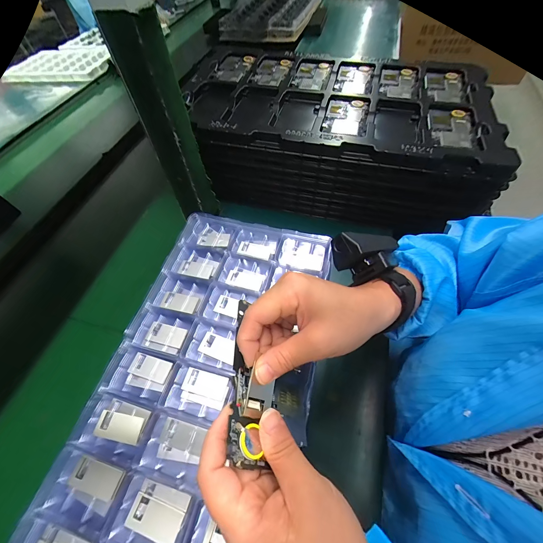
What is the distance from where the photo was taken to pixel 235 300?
1.015 feet

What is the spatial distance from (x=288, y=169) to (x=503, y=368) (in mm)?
383

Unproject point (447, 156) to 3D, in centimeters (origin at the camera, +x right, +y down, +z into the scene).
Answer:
(25.0, -16.3, 37.1)

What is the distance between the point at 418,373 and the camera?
23.9 cm

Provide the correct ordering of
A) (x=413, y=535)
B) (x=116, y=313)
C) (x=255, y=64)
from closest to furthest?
(x=413, y=535) < (x=116, y=313) < (x=255, y=64)

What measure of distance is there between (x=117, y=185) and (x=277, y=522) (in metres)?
0.852

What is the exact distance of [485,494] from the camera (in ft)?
0.528

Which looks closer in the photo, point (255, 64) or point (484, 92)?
point (484, 92)

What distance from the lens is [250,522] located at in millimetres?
138

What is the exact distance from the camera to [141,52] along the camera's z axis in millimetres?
255

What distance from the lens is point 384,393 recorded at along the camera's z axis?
0.340 m

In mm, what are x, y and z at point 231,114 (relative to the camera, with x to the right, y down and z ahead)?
(-72, -285, 476)

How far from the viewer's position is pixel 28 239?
2.202 feet

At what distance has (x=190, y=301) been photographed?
0.312m

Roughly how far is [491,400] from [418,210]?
0.336 metres

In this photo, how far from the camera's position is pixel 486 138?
0.397 m

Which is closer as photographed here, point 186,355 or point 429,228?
point 186,355

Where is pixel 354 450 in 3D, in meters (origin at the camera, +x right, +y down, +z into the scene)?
(0.099, 0.214, 0.312)

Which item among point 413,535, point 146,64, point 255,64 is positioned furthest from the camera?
point 255,64

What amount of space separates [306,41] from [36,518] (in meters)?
1.584

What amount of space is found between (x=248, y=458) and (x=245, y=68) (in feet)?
2.242

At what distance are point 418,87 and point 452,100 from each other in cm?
7.0
